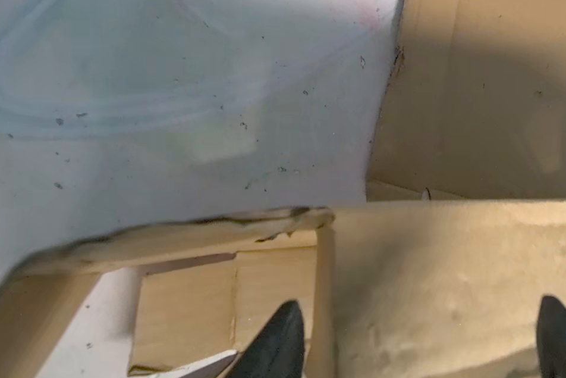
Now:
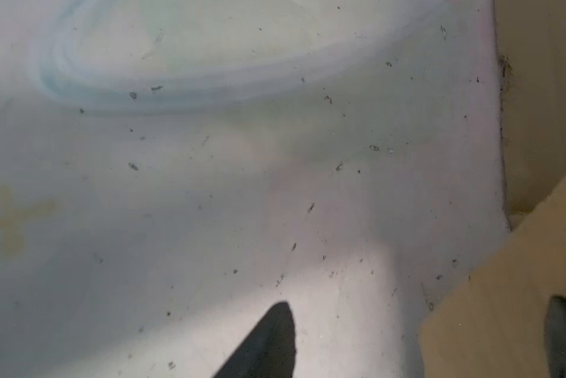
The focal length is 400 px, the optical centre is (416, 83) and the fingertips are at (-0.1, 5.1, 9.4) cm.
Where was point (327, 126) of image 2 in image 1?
[241, 150]
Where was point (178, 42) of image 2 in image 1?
[103, 71]
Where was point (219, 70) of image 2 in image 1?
[141, 98]
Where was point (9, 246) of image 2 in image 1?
out of view
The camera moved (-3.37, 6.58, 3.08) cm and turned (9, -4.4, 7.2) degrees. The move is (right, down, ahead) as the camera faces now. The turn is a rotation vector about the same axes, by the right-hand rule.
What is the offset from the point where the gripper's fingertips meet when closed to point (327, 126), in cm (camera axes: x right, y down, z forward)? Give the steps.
Match in image 1: (241, 150)
Lens distortion: small
With the camera's turn undone = (241, 150) rotated by (-9, 4.4, -7.2) degrees = (284, 234)
Disparity in y = 234 - 126 = 108 px
Pixels from centre = 234 - 83 = 151 px
Depth = (focal length * move down - pixels from centre * move ahead) / disparity = (400 * 6.58 - 151 * 3.08) / 108 = (2632 - 465.08) / 108 = 2166.92 / 108 = 20.1 cm
Right of the camera ~ -4.4 cm
Down from the camera ~ 2.0 cm
Offset = (right, down, depth) - fingertips = (-4.4, 2.0, 20.1) - (-0.1, 5.1, 9.4) = (-4.3, -3.1, 10.7) cm
Would the fingertips close on that exact spot? no
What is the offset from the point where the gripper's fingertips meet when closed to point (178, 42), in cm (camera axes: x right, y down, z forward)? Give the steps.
Match in image 1: (103, 71)
Lens distortion: small
With the camera's turn undone = (103, 71) rotated by (-9, 4.4, -7.2) degrees = (150, 169)
Disparity in y = 169 - 42 = 127 px
Pixels from centre = 169 - 83 = 86 px
Depth = (focal length * move down - pixels from centre * move ahead) / disparity = (400 * 6.58 - 86 * 3.08) / 127 = (2632 - 264.88) / 127 = 2367.12 / 127 = 18.6 cm
Right of the camera = (x - centre x) * depth / focal length = (178 - 416) * 18.6 / 400 = -11.1 cm
Down from the camera = (y - centre y) * depth / focal length = (42 - 83) * 18.6 / 400 = -1.9 cm
Offset = (right, down, depth) - fingertips = (-11.1, -1.9, 18.6) - (-0.1, 5.1, 9.4) = (-11.0, -7.0, 9.2) cm
Would the fingertips close on that exact spot? no
